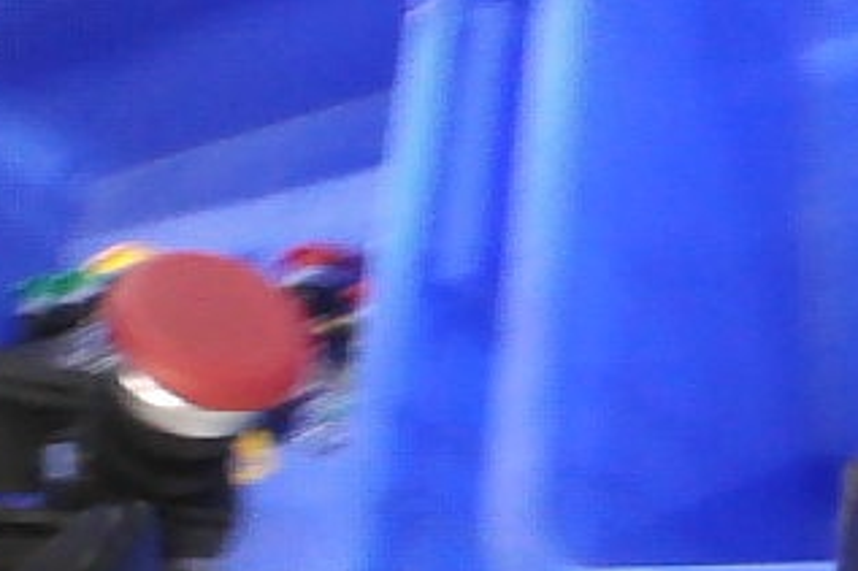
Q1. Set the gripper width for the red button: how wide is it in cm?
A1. around 3.7 cm

